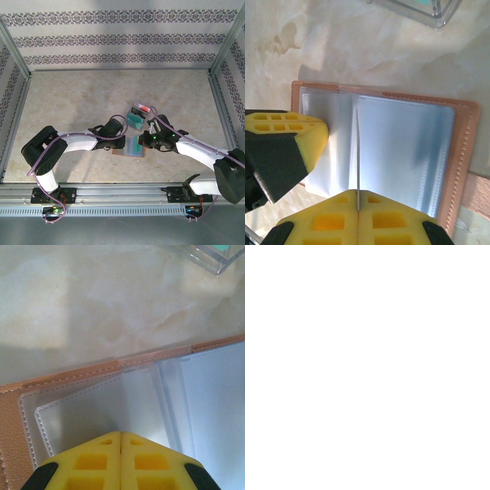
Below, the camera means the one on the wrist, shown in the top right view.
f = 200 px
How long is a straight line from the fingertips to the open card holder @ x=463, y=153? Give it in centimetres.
6.6 cm
